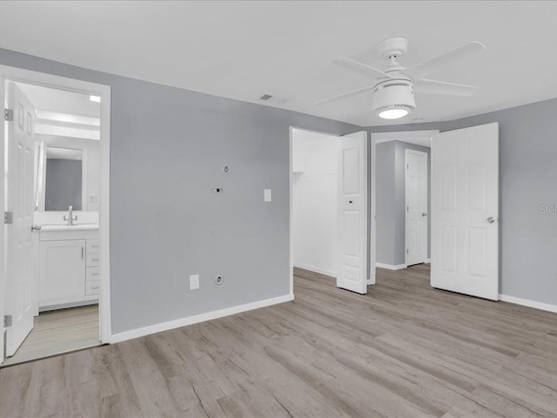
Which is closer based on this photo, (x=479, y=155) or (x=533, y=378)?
(x=533, y=378)

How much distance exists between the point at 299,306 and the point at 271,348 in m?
1.09

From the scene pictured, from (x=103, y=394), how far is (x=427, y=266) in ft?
18.2

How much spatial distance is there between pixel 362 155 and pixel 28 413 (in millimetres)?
3875

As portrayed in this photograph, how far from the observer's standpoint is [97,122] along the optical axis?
410cm

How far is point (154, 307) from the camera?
2899mm

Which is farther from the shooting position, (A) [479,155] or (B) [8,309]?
(A) [479,155]

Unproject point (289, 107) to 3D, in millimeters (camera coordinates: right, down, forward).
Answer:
(125, -1189, 3714)

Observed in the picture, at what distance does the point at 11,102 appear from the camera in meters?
2.35

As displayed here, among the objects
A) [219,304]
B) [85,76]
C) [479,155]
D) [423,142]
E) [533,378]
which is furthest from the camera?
[423,142]

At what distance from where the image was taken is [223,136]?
331cm

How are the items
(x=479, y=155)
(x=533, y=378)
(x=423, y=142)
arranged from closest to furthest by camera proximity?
(x=533, y=378) < (x=479, y=155) < (x=423, y=142)

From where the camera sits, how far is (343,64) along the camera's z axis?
1.90 meters

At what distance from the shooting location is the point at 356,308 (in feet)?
11.6

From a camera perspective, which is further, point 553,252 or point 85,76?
point 553,252

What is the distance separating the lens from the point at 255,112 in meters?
3.53

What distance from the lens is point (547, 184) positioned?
351 centimetres

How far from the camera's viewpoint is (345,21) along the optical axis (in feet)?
6.38

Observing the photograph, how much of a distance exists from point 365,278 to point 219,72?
296 cm

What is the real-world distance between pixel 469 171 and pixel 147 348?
408cm

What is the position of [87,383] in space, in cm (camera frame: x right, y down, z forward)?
(-124, 113, 206)

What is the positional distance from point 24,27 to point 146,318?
2.34 m

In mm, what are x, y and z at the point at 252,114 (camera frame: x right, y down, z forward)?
(-293, -1049, 3507)
